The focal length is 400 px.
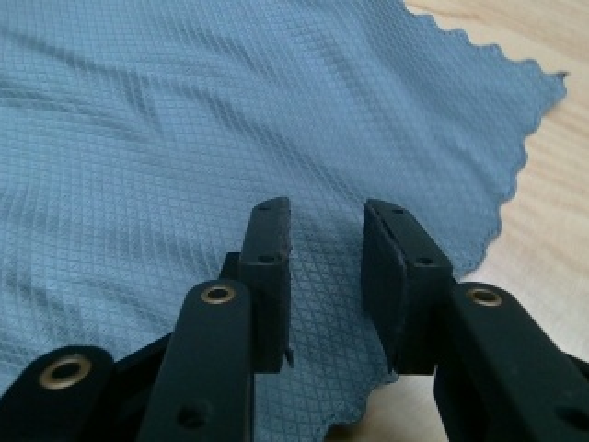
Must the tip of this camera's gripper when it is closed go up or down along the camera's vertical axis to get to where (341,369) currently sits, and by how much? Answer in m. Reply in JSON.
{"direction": "down", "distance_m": 0.027}

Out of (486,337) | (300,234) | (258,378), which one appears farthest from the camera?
(300,234)

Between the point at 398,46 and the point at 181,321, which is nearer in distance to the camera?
the point at 181,321

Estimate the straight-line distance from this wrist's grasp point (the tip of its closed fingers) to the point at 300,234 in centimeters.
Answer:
0.9

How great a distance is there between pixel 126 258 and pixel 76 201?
0.025 m

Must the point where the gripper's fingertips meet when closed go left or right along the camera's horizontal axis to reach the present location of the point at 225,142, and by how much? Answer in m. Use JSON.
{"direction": "left", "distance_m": 0.031}

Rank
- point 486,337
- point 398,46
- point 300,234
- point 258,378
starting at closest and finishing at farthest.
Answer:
point 486,337 < point 258,378 < point 300,234 < point 398,46

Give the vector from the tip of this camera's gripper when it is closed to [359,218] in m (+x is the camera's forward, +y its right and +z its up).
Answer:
(0.006, 0.011, 0.009)

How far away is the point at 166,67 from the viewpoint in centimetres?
14.1

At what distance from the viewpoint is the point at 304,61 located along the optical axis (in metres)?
0.143

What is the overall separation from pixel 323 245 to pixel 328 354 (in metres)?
0.029

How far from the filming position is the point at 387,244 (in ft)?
0.270

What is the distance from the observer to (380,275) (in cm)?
8.5

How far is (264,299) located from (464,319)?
0.035 m

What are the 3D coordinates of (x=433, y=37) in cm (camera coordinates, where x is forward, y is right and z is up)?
(14.9, 5.2, 6.9)

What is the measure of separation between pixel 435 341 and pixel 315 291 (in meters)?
0.031

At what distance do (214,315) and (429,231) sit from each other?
0.247 feet

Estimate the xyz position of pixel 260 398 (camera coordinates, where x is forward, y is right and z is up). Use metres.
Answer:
(0.087, -0.007, -0.039)

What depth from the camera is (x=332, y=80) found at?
0.459ft

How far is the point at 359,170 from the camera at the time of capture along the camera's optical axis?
0.411 ft

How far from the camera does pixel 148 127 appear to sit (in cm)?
13.0

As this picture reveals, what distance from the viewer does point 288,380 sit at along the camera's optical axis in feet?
0.293

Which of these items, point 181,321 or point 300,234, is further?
point 300,234

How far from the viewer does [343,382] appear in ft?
0.320

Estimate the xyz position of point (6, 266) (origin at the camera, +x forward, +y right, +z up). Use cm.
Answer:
(11.2, -8.1, -1.3)

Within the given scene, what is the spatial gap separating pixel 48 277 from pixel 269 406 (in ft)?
0.235

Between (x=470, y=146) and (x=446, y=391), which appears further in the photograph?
(x=470, y=146)
